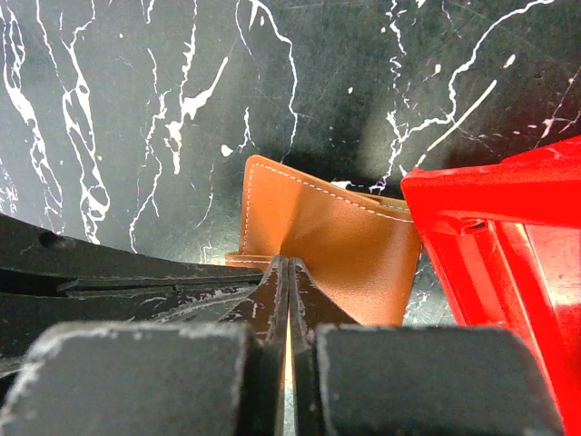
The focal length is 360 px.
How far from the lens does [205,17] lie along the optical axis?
14.6 centimetres

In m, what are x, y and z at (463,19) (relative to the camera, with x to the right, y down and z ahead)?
(0.052, -0.062, 0.107)

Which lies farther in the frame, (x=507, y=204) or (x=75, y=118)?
(x=75, y=118)

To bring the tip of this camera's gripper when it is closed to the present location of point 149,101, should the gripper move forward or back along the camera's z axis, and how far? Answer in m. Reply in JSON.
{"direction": "forward", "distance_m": 0.025}

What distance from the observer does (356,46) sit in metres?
0.124

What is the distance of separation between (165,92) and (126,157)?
49 millimetres

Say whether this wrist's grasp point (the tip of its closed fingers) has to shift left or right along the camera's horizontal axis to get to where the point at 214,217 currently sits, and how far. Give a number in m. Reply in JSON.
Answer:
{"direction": "left", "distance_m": 0.039}

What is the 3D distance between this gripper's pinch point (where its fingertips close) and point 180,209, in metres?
0.076

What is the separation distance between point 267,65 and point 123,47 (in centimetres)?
8.1

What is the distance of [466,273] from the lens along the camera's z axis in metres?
0.095

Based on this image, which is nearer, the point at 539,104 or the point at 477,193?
the point at 477,193

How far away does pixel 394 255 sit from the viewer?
13.3cm

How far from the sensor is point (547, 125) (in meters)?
0.107

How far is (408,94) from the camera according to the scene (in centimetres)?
12.1

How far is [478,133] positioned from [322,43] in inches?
2.47

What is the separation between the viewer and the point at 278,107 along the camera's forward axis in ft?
0.474

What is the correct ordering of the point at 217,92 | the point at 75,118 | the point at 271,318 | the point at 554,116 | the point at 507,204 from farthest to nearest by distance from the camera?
the point at 75,118 → the point at 217,92 → the point at 554,116 → the point at 271,318 → the point at 507,204

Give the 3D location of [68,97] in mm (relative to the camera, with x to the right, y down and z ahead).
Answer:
(-128, -71, 200)

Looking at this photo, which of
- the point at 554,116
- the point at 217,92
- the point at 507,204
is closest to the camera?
the point at 507,204

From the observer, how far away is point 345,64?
127 mm

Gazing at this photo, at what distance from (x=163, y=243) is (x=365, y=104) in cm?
13.9

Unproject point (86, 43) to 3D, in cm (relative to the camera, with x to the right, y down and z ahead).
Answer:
(-10.6, -9.1, 18.0)

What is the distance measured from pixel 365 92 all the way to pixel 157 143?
4.32 inches

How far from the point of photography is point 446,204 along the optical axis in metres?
0.083

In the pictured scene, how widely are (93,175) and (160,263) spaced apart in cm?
12.3

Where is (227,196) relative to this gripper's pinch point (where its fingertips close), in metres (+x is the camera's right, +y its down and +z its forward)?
(-0.031, -0.032, 0.023)

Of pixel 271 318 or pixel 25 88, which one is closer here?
pixel 271 318
